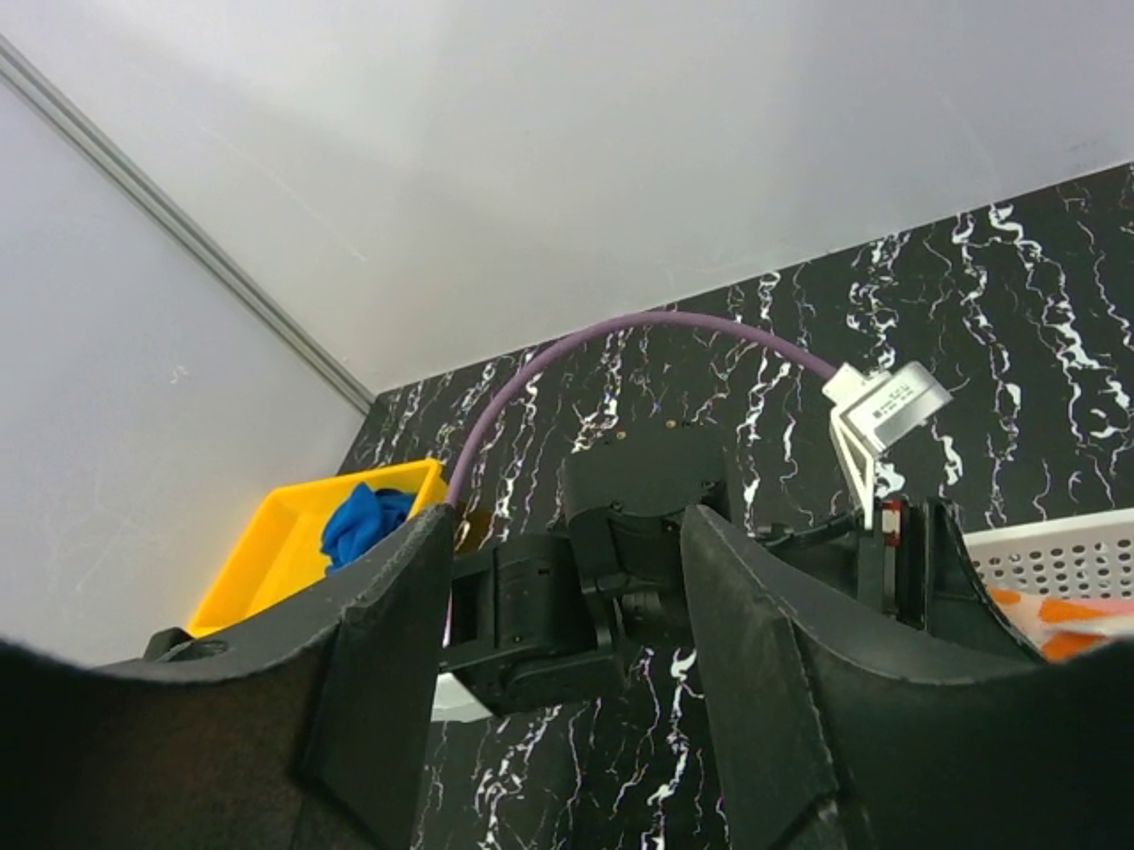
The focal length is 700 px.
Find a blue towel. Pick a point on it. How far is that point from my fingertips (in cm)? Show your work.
Where the fingertips would meet: at (565, 523), depth ≈ 14.9 cm
Blue towel: at (367, 514), depth ≈ 85.9 cm
Ahead = object depth - fingertip depth = 85.9 - 14.9 = 71.0 cm
Right of the fingertips ≈ -25.4 cm
Down from the fingertips ≈ 8.2 cm
Straight-line distance = √(ahead² + right² + down²) = √(71.0² + (-25.4)² + 8.2²) = 75.9 cm
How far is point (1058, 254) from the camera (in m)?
0.668
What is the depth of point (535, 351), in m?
1.066
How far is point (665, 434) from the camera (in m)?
0.292
